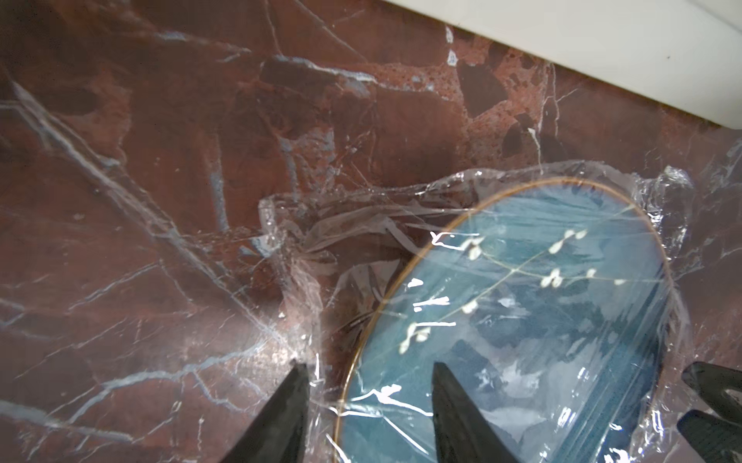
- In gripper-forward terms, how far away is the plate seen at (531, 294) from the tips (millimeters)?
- 53 mm
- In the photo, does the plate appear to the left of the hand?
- No
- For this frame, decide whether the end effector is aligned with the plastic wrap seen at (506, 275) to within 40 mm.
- No
